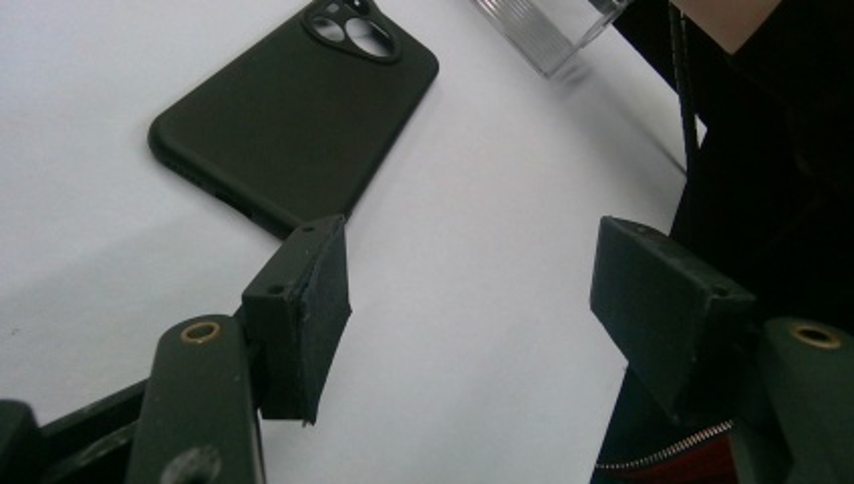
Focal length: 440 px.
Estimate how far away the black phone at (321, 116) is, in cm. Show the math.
True size ≈ 7.6 cm
Edges: (233, 60), (384, 156)
Size in the image = √((384 − 233)² + (156 − 60)²) = 179 px
Distance = focal length × true size / size in the image = 440 × 7.6 / 179 = 18.7 cm
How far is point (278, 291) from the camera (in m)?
0.073
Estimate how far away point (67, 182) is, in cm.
14.1
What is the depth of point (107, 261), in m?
0.136
